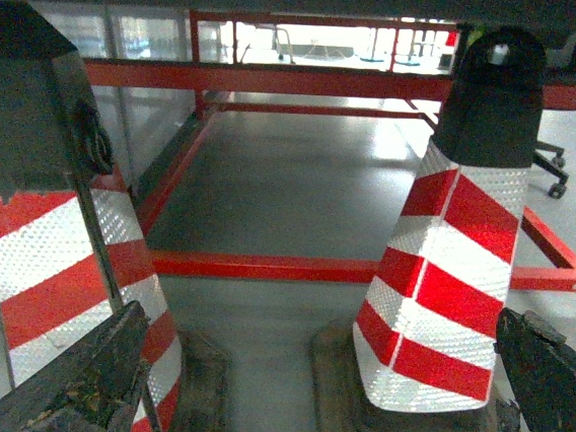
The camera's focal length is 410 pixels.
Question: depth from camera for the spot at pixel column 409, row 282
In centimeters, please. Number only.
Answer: 58.3

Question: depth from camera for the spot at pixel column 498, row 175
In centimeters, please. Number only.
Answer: 51.0

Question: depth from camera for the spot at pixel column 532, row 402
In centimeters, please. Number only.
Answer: 8.5

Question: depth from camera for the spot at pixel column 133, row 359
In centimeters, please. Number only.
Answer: 10.0

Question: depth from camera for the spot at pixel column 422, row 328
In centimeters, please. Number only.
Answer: 59.6

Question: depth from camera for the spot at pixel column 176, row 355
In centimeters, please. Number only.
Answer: 68.9

